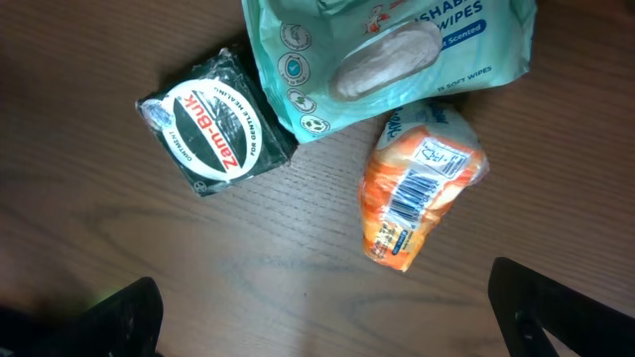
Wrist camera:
With respect to the fingertips, the barcode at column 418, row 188 shows up on the right side of the frame.
To line up with the gripper, the packet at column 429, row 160 should be shifted sideways, as seen in the image, to the left.
best vertical move in the frame to get closer to the barcode: up
